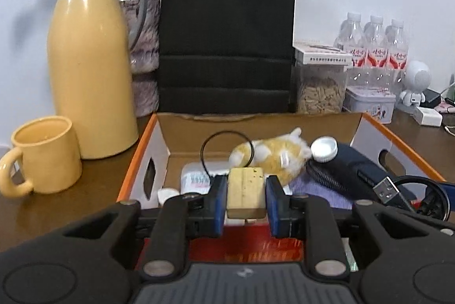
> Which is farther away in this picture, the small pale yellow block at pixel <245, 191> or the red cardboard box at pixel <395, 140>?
the red cardboard box
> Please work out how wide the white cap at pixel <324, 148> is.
3 cm
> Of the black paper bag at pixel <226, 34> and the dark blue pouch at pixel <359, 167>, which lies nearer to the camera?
the dark blue pouch
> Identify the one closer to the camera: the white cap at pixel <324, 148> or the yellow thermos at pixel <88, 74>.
the white cap
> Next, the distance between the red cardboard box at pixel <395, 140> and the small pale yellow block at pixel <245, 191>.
30 cm
